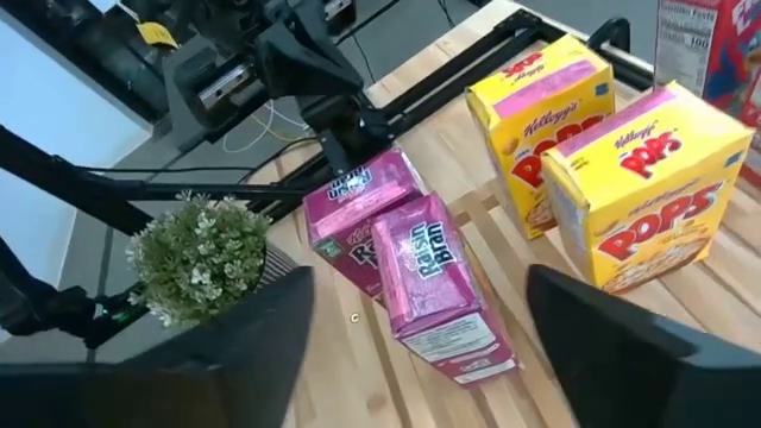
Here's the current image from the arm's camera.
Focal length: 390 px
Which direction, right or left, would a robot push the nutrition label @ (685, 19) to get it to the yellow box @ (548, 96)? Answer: Left
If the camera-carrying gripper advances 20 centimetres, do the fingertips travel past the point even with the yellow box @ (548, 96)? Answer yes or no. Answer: Yes
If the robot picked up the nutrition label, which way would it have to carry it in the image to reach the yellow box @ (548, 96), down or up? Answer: Down
